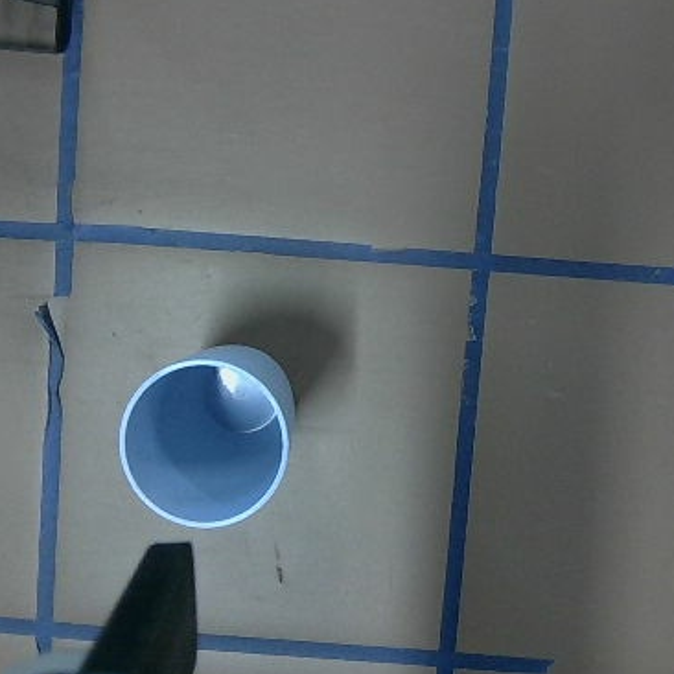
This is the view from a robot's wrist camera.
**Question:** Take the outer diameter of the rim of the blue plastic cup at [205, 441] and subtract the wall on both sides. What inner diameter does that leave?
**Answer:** About 2.9 inches.

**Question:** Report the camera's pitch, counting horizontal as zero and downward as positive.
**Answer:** About 80 degrees.

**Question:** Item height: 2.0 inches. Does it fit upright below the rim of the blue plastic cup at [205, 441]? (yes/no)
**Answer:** Yes.

